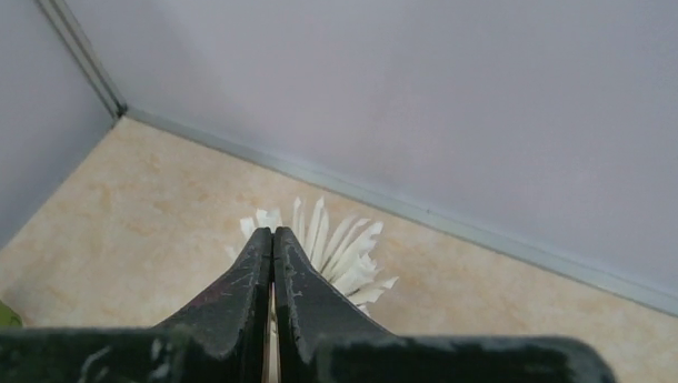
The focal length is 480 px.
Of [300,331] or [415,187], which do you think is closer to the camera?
[300,331]

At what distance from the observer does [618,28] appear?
0.40m

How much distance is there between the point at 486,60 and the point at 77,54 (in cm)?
68.7

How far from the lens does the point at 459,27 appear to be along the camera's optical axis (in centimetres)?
45.9

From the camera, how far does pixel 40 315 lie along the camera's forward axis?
0.66 m

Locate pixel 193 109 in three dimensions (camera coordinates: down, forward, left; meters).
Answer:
(-0.143, 0.808, 0.252)

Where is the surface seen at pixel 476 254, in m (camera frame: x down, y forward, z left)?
(0.084, 0.672, -0.182)

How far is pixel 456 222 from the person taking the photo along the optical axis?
0.70 meters

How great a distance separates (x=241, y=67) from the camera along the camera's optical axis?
2.146ft

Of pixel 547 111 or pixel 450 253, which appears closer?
pixel 547 111

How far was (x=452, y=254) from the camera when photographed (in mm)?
674

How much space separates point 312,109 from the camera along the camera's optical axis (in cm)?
66.1

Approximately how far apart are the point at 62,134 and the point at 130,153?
0.464ft

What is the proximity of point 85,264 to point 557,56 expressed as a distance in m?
0.68

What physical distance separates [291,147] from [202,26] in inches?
9.23

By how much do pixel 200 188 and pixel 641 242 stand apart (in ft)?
1.98

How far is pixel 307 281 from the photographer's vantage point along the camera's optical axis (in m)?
0.10

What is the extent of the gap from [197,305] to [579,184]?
55.4 centimetres

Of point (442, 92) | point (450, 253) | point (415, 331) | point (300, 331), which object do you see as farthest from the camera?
point (450, 253)

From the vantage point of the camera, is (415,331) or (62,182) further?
(62,182)

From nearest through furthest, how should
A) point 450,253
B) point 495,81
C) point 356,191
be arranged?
1. point 495,81
2. point 450,253
3. point 356,191

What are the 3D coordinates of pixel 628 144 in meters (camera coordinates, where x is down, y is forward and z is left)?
(-0.045, 0.487, -0.275)

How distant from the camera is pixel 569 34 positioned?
420 mm
